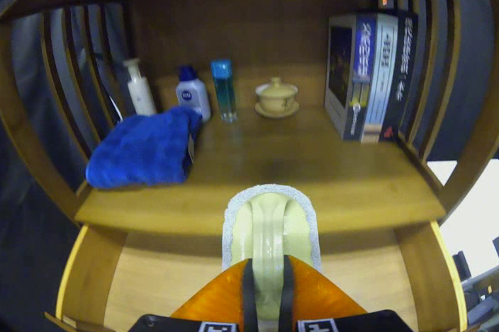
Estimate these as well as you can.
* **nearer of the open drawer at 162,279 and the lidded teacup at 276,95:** open drawer
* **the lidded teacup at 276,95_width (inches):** 3.1
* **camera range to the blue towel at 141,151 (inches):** 11.9
